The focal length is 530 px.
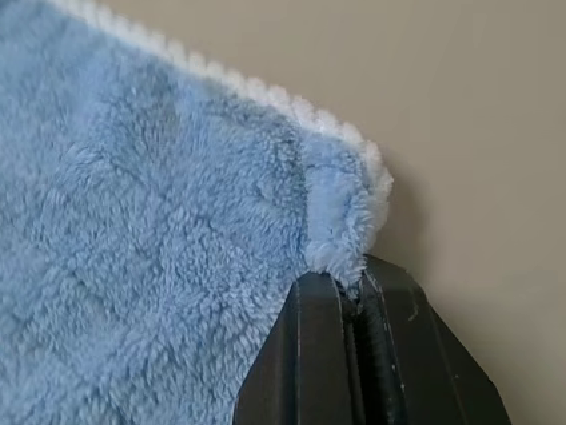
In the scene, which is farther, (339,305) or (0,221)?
(0,221)

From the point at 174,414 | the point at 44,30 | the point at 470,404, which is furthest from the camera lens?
the point at 44,30

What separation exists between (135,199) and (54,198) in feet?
0.059

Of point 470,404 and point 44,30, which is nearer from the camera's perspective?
point 470,404

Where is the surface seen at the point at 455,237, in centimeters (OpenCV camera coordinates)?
(3.6, 0.5, 10.9)

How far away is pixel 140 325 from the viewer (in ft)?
0.320

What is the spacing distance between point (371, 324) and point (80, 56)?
102mm

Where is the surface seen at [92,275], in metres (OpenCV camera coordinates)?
(-0.037, 0.013, 0.104)

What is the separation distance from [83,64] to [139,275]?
0.060 metres

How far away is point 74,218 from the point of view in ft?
0.361

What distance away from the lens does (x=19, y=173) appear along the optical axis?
0.118 m

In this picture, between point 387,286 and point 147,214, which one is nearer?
point 387,286

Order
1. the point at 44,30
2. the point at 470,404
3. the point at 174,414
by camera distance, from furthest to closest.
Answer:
the point at 44,30 → the point at 174,414 → the point at 470,404

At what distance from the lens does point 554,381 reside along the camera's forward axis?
0.092m

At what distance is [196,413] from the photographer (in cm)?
8.9

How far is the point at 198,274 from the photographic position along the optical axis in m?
0.101

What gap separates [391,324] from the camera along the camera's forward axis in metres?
0.069

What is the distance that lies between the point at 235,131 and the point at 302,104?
1.7 centimetres

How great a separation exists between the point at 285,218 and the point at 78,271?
4.2cm

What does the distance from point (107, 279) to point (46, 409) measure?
0.084 ft

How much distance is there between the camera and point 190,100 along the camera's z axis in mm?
121

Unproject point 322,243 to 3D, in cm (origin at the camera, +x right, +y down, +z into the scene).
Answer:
(0.7, 0.6, 9.9)

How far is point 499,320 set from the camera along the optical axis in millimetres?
99
